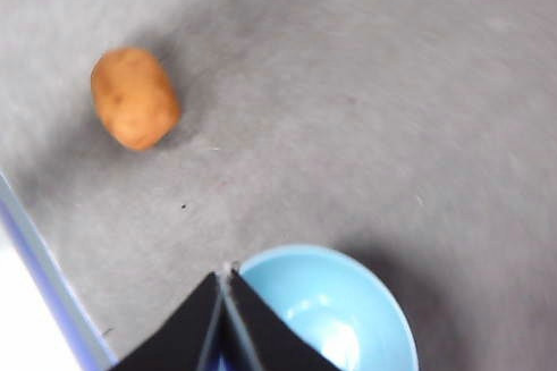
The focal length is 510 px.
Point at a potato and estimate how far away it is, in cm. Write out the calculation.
Position in the image: (135, 101)
Edges: (105, 55), (161, 138)
Apparent span = sqrt((161 - 105)^2 + (138 - 55)^2) = 100 px
Real span ≈ 7.8 cm
Depth = focal length * real span / apparent span = 510 * 7.8 / 100 = 39.8 cm
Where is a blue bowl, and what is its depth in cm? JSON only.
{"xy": [322, 293], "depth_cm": 31.0}
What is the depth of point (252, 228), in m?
0.369
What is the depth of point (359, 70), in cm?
37.4
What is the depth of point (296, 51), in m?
0.399
